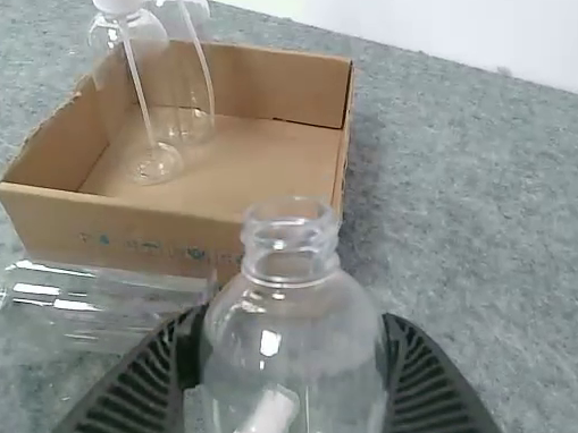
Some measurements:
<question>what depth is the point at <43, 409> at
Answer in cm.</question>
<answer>Close to 21.1 centimeters.</answer>
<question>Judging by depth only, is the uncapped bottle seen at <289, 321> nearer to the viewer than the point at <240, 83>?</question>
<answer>yes</answer>
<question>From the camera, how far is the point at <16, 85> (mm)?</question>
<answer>Somewhere near 361 millimeters.</answer>
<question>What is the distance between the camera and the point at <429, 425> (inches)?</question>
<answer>I'd say 3.4 inches.</answer>
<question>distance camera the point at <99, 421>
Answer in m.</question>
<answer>About 0.085 meters.</answer>
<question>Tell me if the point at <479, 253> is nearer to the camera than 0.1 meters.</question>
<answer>no</answer>
